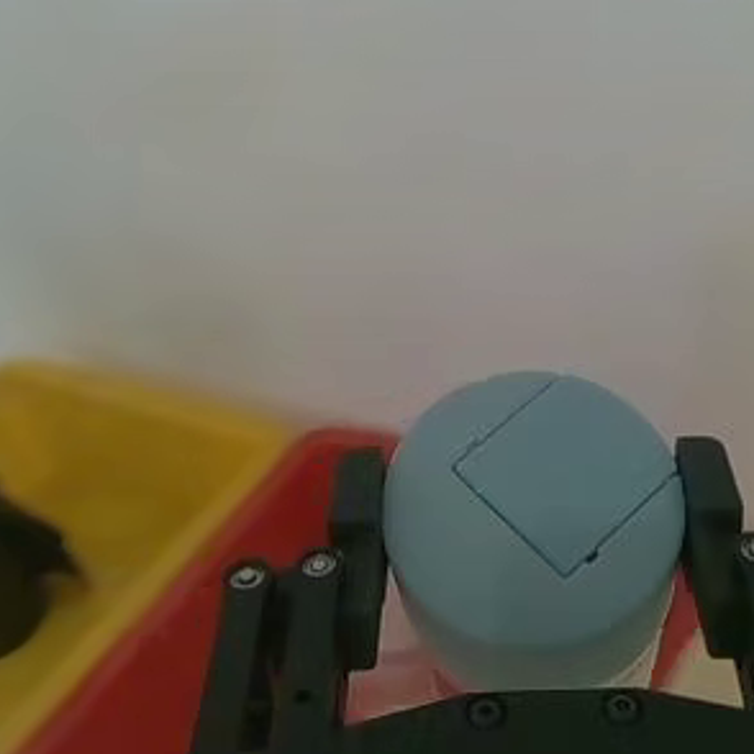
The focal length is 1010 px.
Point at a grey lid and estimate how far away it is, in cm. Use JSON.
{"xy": [532, 519], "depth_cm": 15.5}
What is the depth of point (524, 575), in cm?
15.1
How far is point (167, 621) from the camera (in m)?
0.35
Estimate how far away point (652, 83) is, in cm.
27.6
